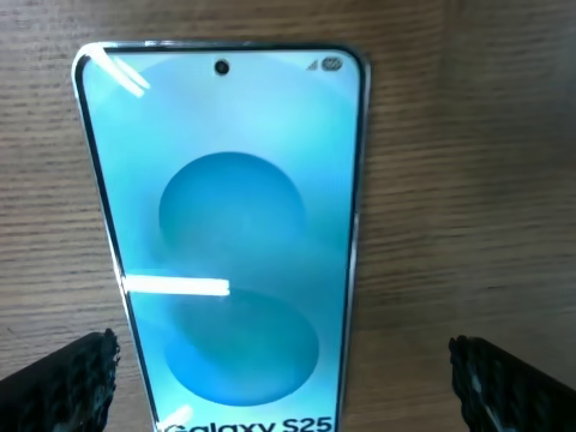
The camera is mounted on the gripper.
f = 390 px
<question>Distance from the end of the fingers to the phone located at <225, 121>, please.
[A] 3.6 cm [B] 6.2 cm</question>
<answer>[B]</answer>
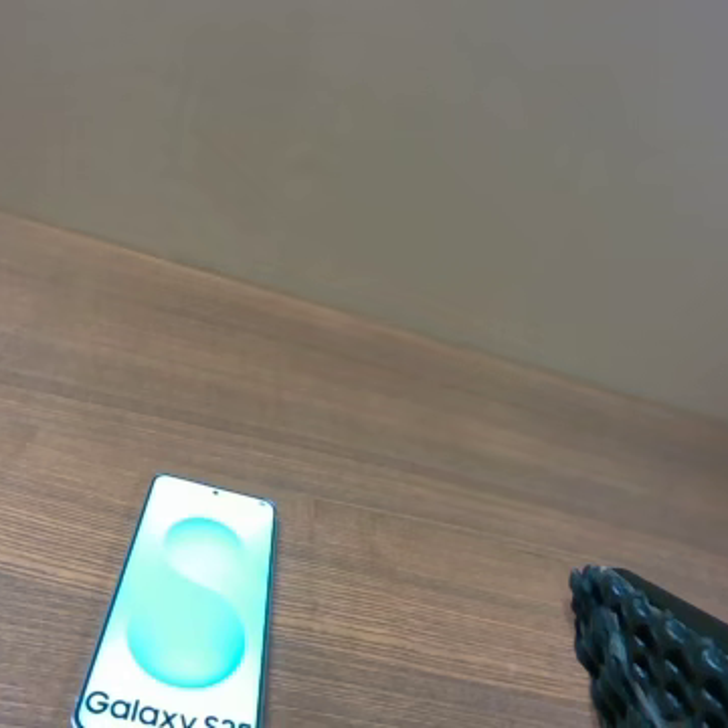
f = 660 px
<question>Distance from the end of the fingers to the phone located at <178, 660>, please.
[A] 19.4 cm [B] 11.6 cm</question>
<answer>[A]</answer>
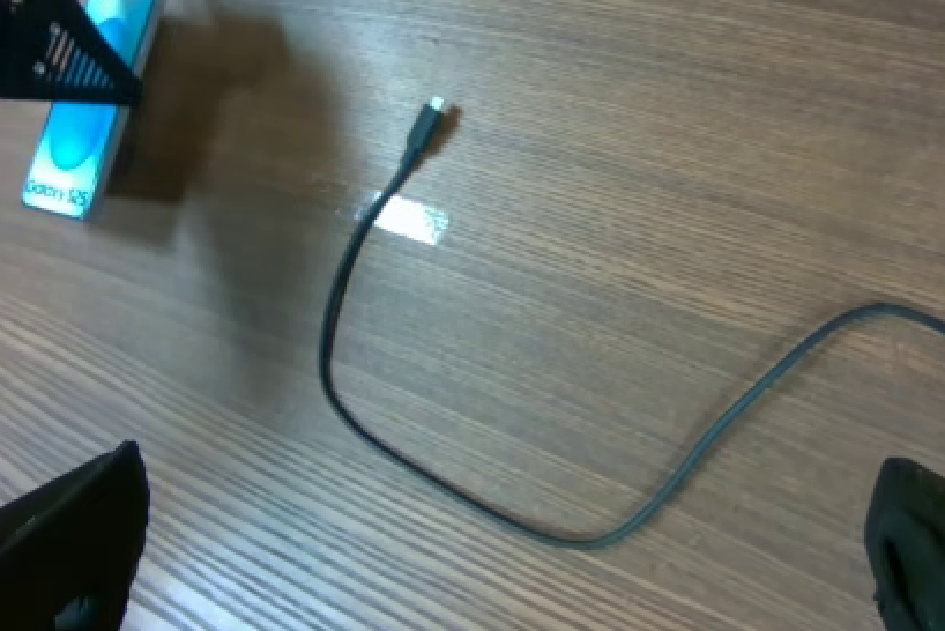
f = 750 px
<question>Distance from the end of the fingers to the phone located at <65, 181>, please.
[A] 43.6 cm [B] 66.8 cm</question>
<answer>[A]</answer>
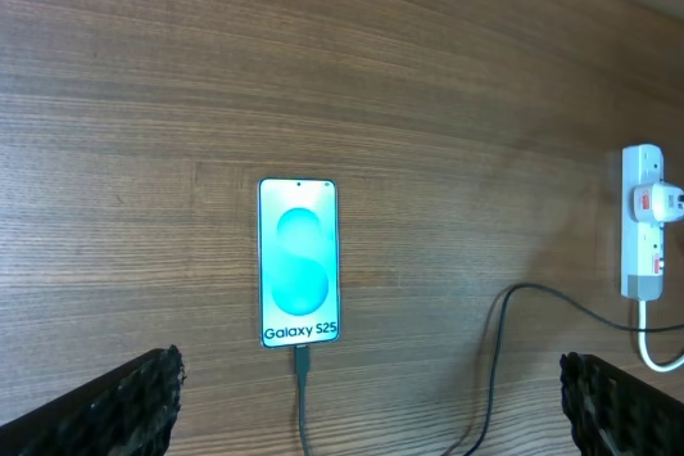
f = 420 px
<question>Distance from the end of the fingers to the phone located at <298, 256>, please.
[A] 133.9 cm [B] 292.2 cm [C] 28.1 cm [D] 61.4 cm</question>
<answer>[C]</answer>
